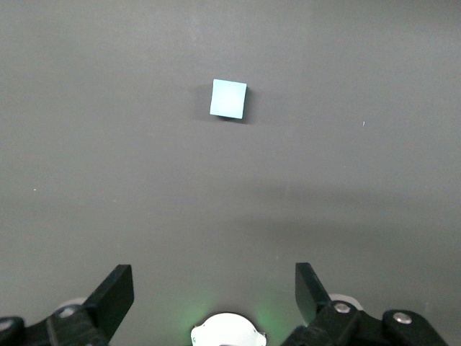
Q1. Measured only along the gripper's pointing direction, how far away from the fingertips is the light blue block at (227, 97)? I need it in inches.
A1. 13.6

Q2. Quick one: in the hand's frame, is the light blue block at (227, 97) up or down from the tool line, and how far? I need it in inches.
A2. up by 6.7

